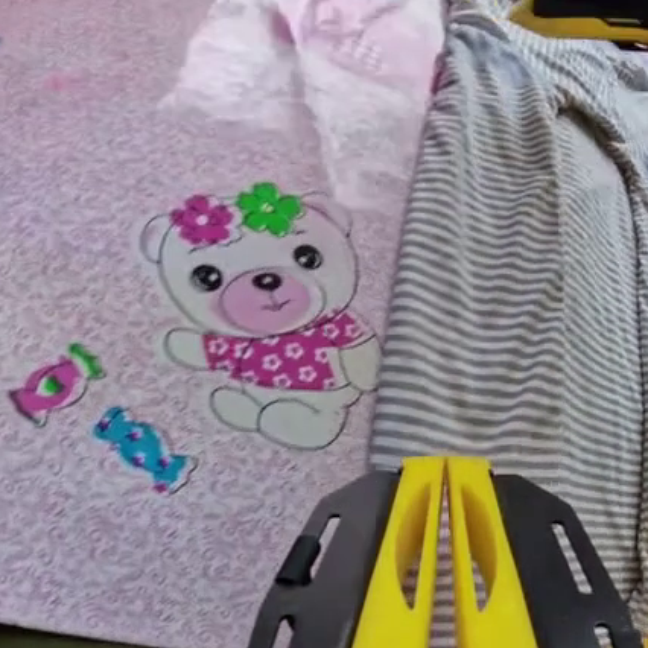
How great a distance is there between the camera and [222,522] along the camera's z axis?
0.660 feet

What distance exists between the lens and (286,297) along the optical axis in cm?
25.5

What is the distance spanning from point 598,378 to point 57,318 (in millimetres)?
377

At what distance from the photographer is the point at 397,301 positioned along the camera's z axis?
0.263 m

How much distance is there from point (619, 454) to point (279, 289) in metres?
0.295

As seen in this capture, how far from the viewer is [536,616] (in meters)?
0.057

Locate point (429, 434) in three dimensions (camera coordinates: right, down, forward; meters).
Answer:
(0.059, 0.061, 0.232)

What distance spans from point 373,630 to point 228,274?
0.215 meters

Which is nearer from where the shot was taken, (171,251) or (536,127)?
(171,251)

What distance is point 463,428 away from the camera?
23.7 centimetres

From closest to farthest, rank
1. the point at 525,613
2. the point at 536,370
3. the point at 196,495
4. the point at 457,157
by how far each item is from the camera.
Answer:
the point at 525,613, the point at 196,495, the point at 536,370, the point at 457,157

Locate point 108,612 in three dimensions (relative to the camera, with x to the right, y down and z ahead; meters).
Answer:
(-0.117, 0.128, 0.169)

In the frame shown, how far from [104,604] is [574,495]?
0.311m

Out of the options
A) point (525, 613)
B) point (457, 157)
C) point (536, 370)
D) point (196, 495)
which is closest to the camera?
point (525, 613)

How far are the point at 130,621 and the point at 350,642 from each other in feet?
0.570

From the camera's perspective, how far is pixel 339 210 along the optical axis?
0.287 meters

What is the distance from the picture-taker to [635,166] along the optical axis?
411mm

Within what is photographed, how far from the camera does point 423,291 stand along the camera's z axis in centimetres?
26.7

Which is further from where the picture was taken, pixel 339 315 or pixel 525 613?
pixel 339 315

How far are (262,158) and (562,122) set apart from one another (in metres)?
0.297

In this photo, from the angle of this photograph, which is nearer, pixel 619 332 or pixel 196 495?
pixel 196 495

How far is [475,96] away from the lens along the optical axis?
0.356m

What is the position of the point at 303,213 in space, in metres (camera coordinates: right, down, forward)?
(-0.014, -0.070, 0.278)
